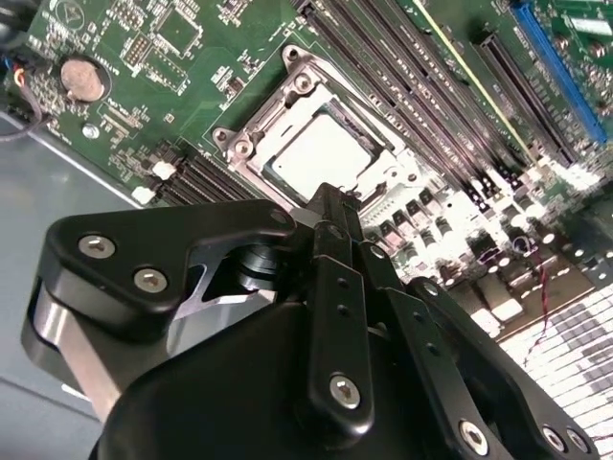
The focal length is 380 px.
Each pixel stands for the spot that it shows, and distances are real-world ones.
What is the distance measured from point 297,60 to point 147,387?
0.164 m

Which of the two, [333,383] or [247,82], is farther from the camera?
[247,82]

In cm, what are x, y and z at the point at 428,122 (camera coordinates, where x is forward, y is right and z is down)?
(19.8, 6.5, -5.5)

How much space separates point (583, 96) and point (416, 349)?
0.174m

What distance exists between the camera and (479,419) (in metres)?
0.069

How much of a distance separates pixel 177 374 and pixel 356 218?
0.325ft

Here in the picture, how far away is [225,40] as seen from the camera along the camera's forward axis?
0.585 feet

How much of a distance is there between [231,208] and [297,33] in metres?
0.113

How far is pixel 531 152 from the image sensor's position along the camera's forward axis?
20.9 cm

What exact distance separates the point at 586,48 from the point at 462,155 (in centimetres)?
7.2

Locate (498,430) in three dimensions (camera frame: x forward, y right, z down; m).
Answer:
(0.084, 0.043, 0.045)

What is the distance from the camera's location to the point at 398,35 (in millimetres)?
175

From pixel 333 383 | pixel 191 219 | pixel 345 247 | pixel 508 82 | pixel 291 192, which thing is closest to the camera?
pixel 333 383

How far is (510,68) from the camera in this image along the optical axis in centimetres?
17.7

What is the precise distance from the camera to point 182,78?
188 millimetres

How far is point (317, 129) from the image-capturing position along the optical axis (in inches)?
7.67

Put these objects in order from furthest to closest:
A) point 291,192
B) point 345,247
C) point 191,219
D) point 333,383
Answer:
1. point 291,192
2. point 345,247
3. point 191,219
4. point 333,383

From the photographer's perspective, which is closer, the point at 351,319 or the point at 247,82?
the point at 351,319

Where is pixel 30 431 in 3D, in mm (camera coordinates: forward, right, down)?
(319, -234, 173)

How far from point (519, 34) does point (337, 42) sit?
3.41 inches

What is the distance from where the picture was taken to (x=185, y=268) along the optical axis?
79 mm

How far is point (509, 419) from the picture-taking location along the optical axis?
0.083m

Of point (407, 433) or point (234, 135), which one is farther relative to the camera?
point (234, 135)
